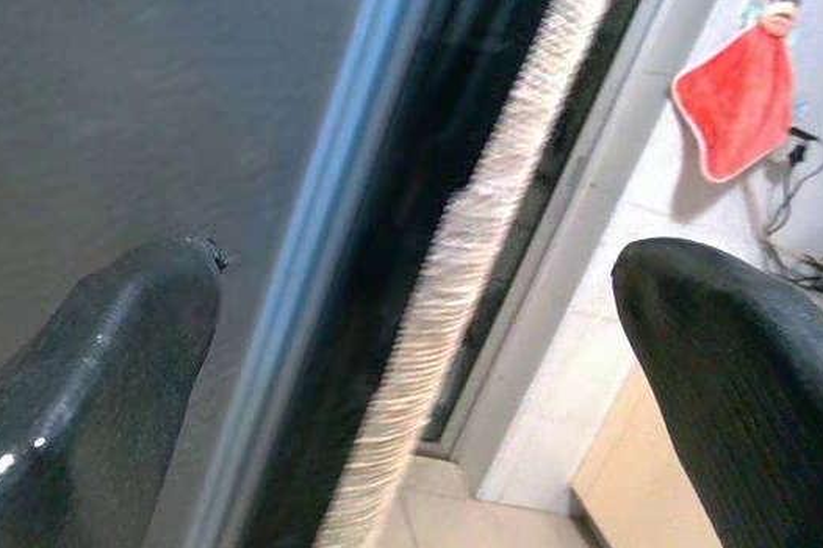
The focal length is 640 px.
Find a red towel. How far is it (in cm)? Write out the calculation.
Position in the image: (734, 105)
Edge pixels: (717, 53), (791, 129)
Size in pixels = √((791 - 717)² + (129 - 53)²) = 106 px
Physical size ≈ 19.0 cm
Distance = focal length × physical size / size in pixels = 640 × 19.0 / 106 = 114.7 cm
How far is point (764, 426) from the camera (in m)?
0.065
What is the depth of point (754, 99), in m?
1.064
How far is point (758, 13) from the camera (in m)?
1.059
